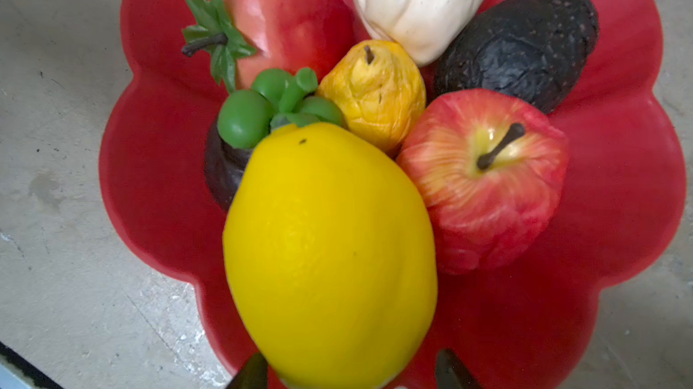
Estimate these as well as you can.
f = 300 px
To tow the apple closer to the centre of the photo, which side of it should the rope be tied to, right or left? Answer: left
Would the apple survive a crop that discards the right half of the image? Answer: no
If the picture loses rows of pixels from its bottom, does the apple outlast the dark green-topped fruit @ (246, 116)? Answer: no
